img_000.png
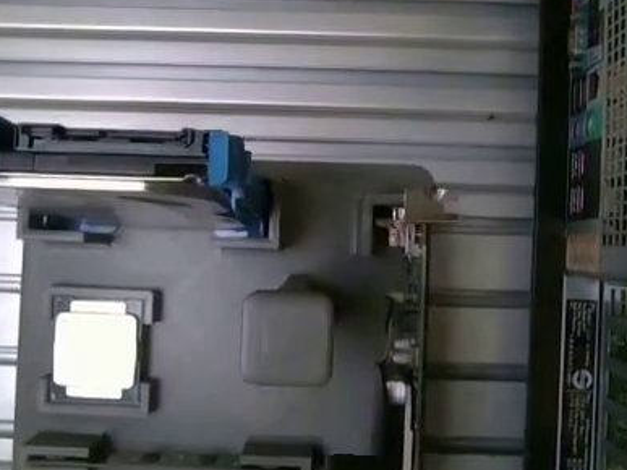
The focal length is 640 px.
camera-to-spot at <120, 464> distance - 12 in
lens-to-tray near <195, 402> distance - 13 in
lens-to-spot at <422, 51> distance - 14 in
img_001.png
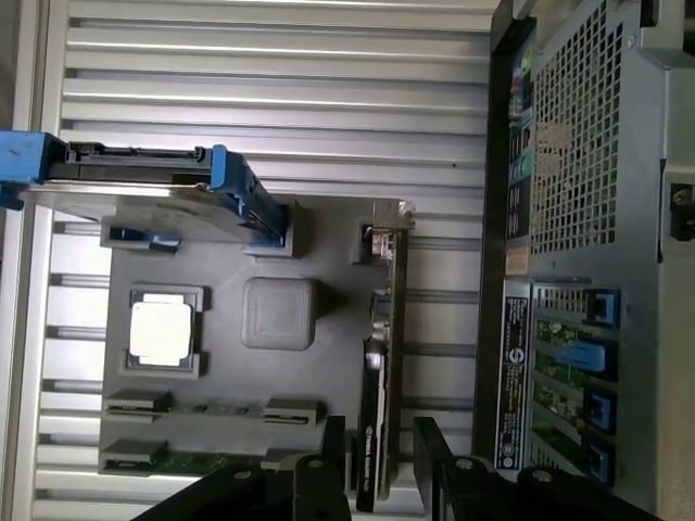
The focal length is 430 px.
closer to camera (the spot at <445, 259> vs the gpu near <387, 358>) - the gpu near <387, 358>
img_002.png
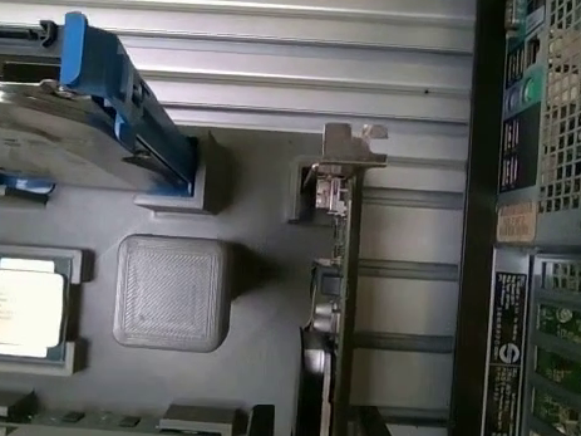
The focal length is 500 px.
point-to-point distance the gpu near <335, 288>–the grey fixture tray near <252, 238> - 3 in
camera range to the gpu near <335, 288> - 8 in
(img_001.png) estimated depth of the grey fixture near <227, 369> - 12 in
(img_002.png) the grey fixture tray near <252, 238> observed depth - 10 in
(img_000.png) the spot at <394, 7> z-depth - 14 in
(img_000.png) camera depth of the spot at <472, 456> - 13 in
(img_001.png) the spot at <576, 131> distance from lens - 8 in
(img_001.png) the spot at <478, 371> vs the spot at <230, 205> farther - the spot at <478, 371>
